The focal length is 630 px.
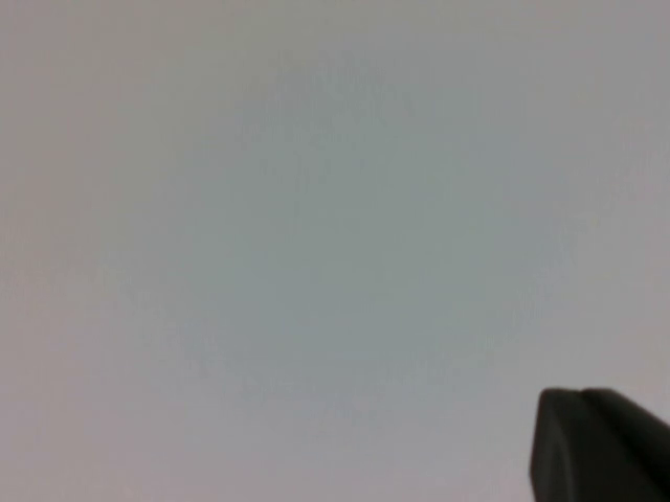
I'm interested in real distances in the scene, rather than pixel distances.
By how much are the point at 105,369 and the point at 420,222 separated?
298 mm

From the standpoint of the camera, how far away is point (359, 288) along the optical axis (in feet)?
1.739

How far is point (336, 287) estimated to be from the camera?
530 millimetres

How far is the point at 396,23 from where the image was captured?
48.2 centimetres

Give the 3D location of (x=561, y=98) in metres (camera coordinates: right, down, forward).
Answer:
(0.182, -0.124, 0.494)

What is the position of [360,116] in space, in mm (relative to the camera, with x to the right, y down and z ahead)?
(27, -112, 499)

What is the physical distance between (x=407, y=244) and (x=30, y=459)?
386 millimetres

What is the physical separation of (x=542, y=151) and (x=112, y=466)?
0.458 m

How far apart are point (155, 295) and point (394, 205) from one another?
213mm

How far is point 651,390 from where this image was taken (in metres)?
0.550

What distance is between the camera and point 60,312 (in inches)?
21.19

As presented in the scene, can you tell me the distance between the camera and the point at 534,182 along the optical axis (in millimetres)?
510

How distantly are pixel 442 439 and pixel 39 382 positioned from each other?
35.5cm

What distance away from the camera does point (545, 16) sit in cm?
48.1

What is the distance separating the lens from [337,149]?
1.655ft

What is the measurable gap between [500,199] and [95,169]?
12.85 inches

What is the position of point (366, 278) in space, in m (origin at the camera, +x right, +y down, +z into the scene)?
(0.034, 0.017, 0.528)

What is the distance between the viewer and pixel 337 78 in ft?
1.615
